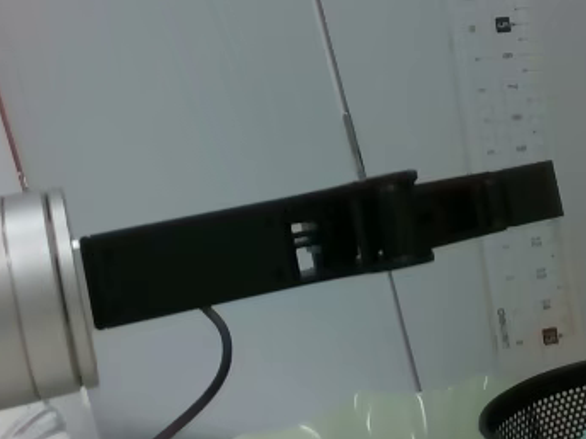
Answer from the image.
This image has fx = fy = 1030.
Would pixel 181,142 be farther from the viewpoint than pixel 540,424? True or false?
Answer: true
Report the depth value at pixel 389,136. Answer in a sentence.
Answer: Its depth is about 54.8 cm.
Along the viewing direction, how far away is pixel 372,41? Tell me briefly.
Answer: Roughly 53.9 cm from the viewpoint.
does pixel 99,33 exceed 100 cm in distance from the camera
True or false?
Answer: false
Need to know the nearer one: pixel 566,162 or pixel 108,34. Answer in a sentence.
Answer: Pixel 566,162 is nearer.
Q: distance between pixel 389,136 and pixel 372,41? Answer in a sentence.
Answer: They're about 5.2 cm apart.
